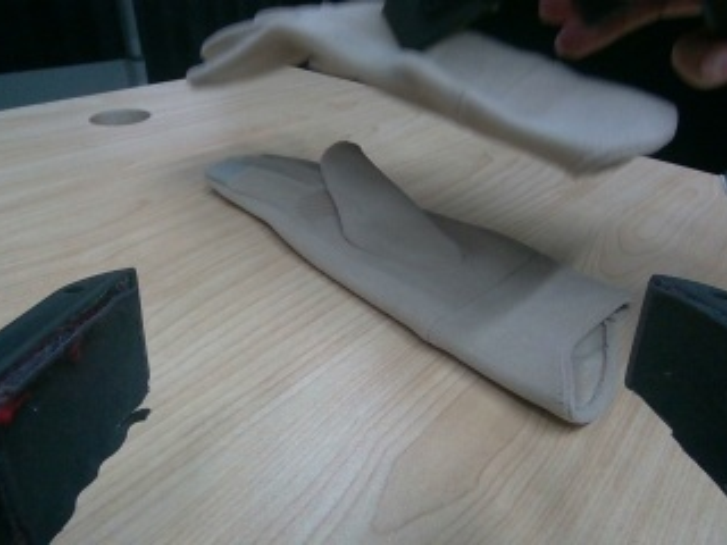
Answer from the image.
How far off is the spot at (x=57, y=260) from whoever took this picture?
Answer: Approx. 9.1 inches.
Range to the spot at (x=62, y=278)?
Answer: Approx. 8.6 inches.
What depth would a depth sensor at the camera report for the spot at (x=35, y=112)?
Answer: Approx. 16.4 inches.
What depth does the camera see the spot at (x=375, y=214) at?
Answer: Approx. 10.0 inches.
